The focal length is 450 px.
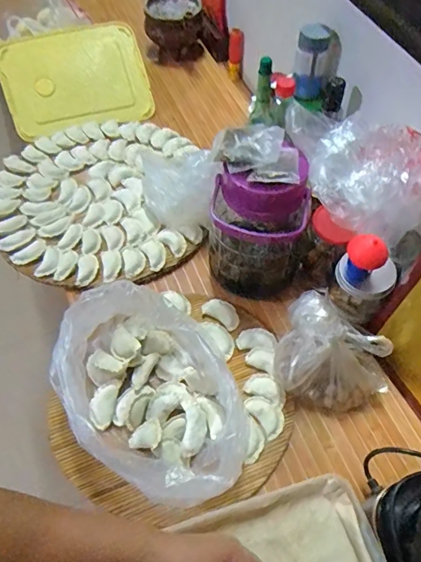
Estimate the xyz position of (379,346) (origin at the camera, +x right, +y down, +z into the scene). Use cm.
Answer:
(25.4, 9.9, 65.3)

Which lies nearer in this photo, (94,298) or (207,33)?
(94,298)

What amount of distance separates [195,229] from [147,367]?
28.6 centimetres

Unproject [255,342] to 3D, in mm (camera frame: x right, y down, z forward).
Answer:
(72, 99, 698)

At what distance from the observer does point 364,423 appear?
631 mm

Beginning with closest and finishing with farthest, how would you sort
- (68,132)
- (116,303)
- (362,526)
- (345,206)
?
(362,526) < (345,206) < (116,303) < (68,132)

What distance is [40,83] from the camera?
3.484ft

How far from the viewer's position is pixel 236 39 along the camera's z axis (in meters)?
1.123

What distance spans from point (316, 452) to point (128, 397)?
0.930 feet

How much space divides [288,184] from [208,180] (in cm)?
19.0

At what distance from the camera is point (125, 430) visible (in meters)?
0.634

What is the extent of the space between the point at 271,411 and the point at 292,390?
0.044 m

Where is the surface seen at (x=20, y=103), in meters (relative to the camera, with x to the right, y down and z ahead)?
(-0.421, -0.390, 1.054)

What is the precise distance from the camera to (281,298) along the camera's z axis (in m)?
0.798

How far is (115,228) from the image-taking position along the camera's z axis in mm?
853

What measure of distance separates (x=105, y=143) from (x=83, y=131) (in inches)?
2.67

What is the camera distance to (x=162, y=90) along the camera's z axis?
1123 millimetres

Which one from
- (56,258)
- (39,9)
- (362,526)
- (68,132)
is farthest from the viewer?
(39,9)

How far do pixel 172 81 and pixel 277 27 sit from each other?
30.3cm

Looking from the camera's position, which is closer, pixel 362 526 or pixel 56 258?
pixel 362 526

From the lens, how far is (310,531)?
0.496m

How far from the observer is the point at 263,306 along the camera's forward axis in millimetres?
787

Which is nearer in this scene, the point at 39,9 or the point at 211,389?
the point at 211,389
